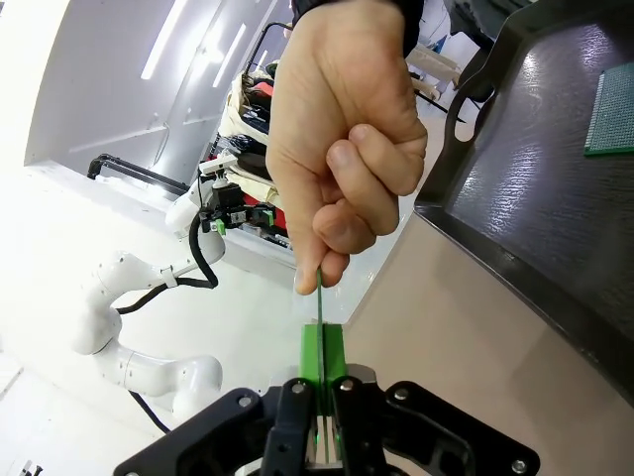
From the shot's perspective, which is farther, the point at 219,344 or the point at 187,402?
the point at 219,344

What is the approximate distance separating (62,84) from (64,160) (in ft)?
1.97

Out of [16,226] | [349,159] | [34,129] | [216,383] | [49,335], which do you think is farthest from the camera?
[49,335]

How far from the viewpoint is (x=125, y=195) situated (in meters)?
1.92

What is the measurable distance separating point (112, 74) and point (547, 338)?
2935 millimetres

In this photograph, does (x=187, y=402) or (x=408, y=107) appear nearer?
(x=408, y=107)

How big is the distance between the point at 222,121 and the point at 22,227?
4.966 ft

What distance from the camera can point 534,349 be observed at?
24.1 centimetres

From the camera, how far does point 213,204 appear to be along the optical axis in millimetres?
724

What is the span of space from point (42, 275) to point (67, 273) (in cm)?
26.5

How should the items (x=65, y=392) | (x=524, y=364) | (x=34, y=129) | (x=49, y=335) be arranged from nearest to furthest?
1. (x=524, y=364)
2. (x=34, y=129)
3. (x=49, y=335)
4. (x=65, y=392)

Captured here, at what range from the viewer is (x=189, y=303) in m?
1.92

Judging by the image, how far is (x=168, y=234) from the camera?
1792mm

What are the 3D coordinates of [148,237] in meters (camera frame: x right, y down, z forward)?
(-0.911, -0.049, 1.778)

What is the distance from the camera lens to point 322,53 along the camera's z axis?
6.66 inches

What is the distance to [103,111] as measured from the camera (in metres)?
2.30

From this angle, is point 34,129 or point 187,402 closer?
point 187,402

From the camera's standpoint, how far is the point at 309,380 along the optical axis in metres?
0.12

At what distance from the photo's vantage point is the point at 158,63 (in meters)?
2.82

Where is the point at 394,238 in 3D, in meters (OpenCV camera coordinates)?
(0.134, -0.014, 0.612)

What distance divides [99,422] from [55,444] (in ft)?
1.55

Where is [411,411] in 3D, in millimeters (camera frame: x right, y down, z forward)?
(26, 46, 90)

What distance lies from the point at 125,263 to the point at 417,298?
68.6 centimetres
